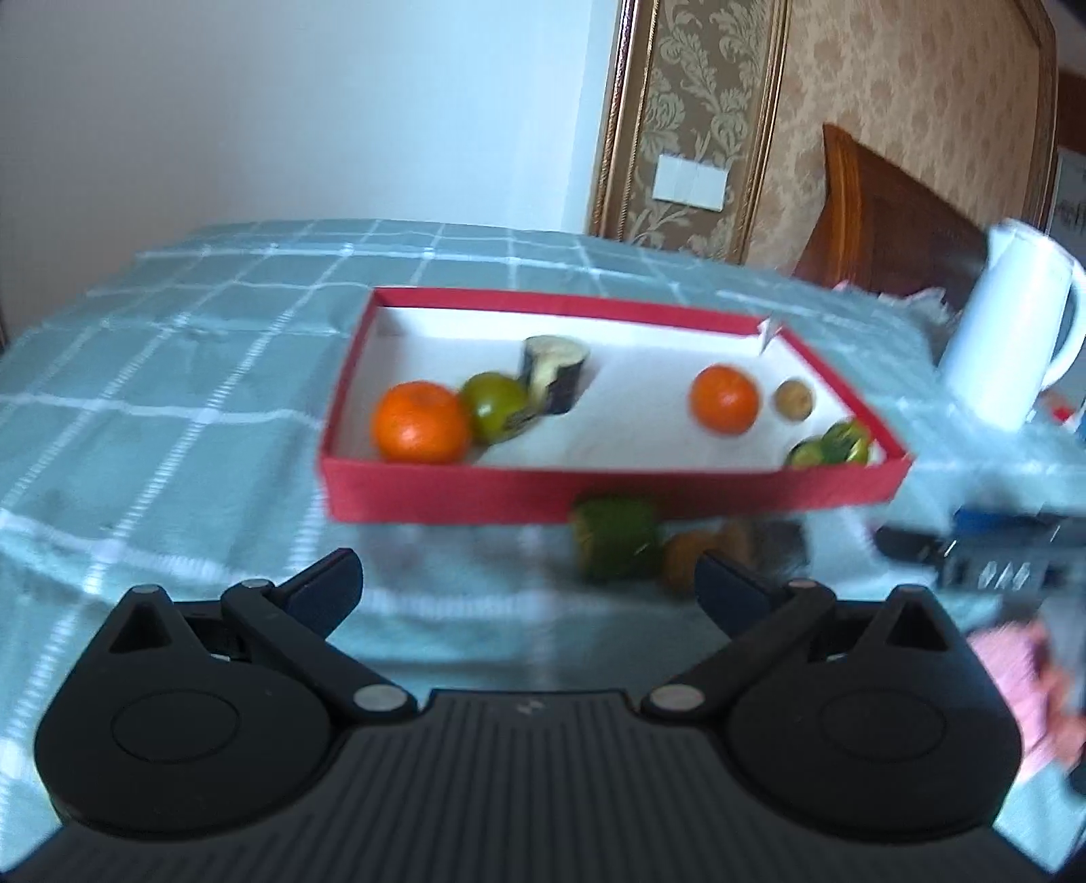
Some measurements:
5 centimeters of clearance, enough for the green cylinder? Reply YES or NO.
YES
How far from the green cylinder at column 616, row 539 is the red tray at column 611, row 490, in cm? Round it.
3 centimeters
